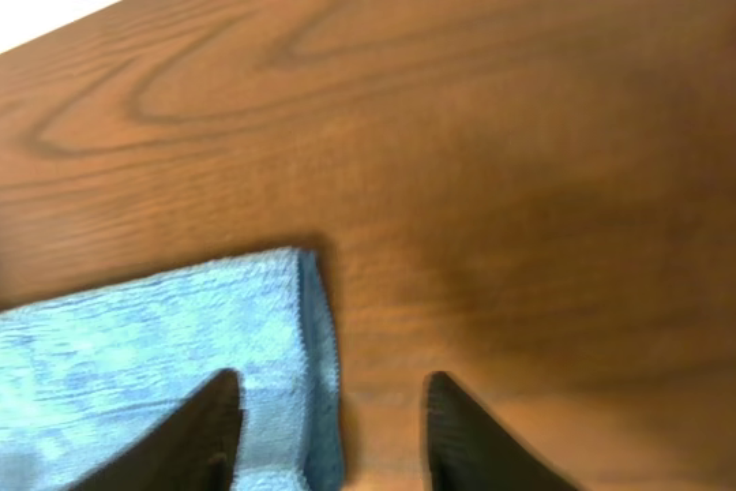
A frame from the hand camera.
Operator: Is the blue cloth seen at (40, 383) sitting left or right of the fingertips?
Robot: left
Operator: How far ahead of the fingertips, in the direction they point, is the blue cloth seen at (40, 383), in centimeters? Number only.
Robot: 9.5
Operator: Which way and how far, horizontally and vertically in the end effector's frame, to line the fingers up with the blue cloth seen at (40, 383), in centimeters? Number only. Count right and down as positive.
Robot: (-14.4, 8.1)
